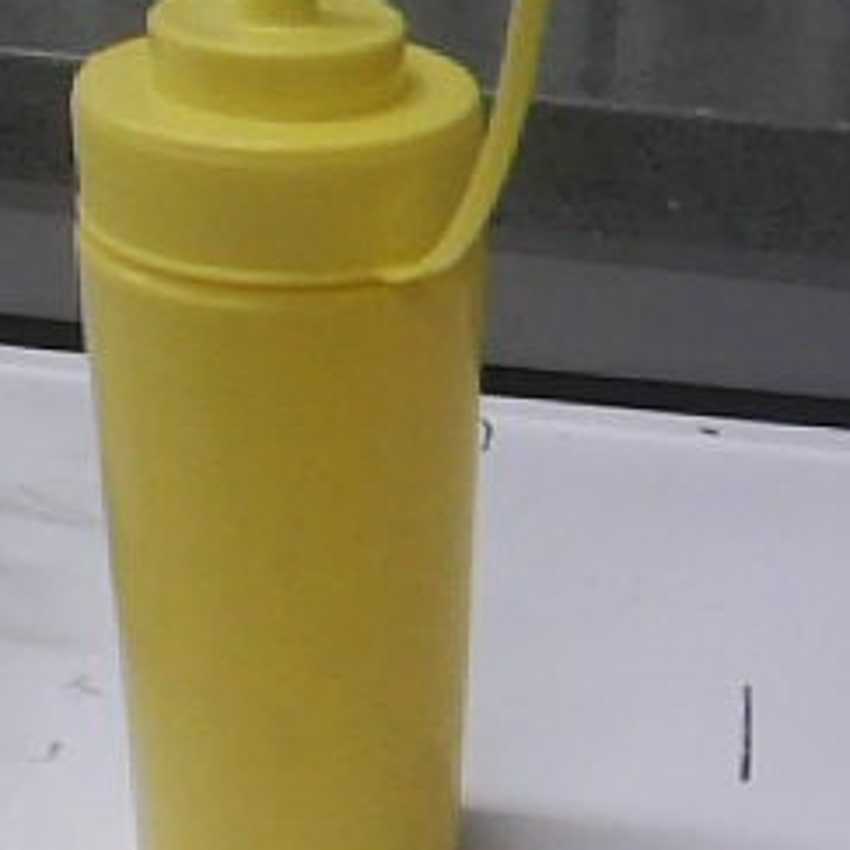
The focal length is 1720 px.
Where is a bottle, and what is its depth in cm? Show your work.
Pixel: (302, 508)
Endpoints: (97, 386), (476, 427)
Apparent span = √((476 − 97)² + (427 − 386)²) = 381 px
Physical span ≈ 5.9 cm
Distance = focal length × physical span / apparent span = 1720 × 5.9 / 381 = 26.6 cm
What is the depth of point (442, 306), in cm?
25.5
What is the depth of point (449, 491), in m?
0.279
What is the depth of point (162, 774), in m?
0.301
